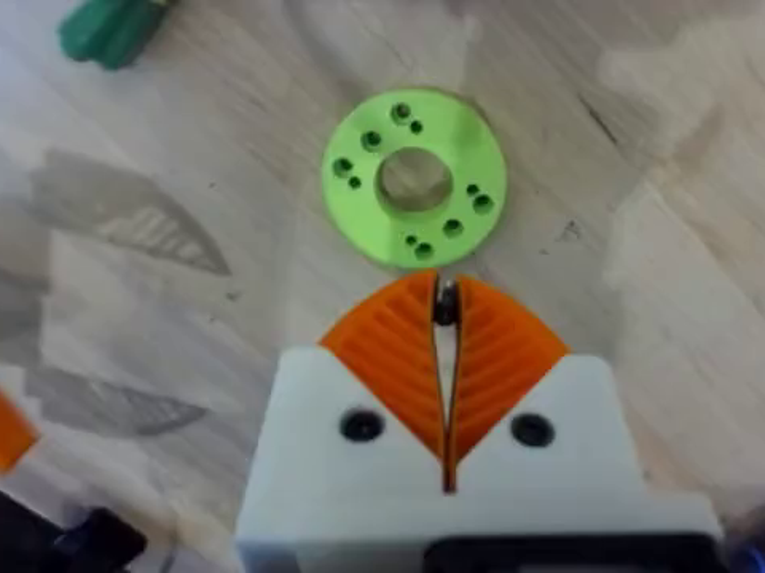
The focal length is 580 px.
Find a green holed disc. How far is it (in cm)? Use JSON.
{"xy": [408, 118], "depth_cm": 26.9}
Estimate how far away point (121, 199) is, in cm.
30.6
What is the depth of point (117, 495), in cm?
39.8
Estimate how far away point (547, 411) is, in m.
0.139
